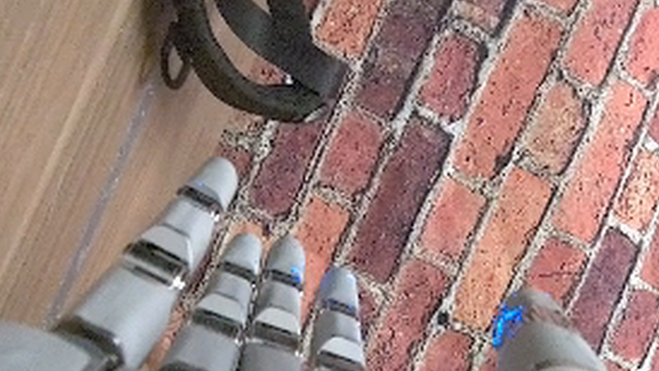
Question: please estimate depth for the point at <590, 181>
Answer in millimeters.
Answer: Approximately 659 millimeters.

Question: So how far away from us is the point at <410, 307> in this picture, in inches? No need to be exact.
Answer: Depth: 25 inches.

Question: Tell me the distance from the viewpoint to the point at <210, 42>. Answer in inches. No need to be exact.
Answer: Close to 13 inches.

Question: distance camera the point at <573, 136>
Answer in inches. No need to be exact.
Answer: That's 26 inches.

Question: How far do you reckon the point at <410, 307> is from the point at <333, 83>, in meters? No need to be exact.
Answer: It comes to 0.33 meters.

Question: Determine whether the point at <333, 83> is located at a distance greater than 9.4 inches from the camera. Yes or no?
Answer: yes

